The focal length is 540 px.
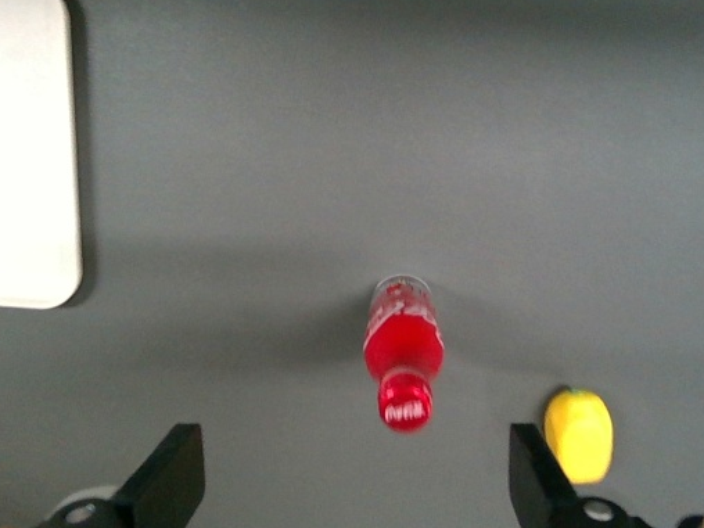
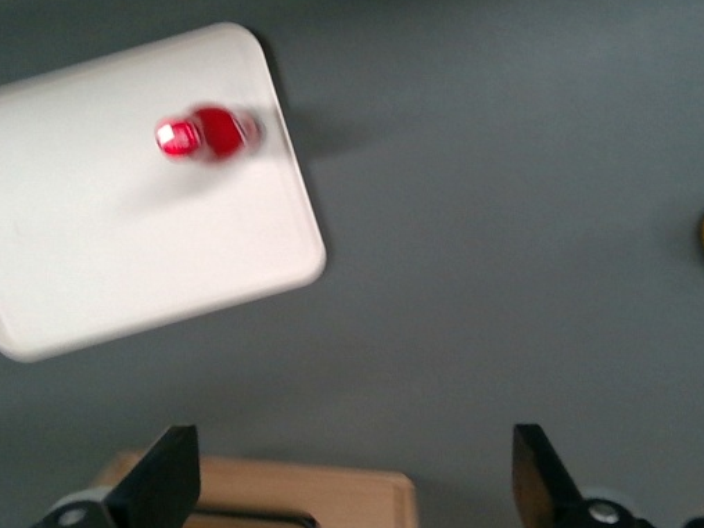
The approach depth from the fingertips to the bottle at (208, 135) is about 10 inches.
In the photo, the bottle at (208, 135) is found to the left of the gripper.
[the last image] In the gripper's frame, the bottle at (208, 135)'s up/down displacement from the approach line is 4 inches up.
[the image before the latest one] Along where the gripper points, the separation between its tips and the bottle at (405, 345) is 6 inches.
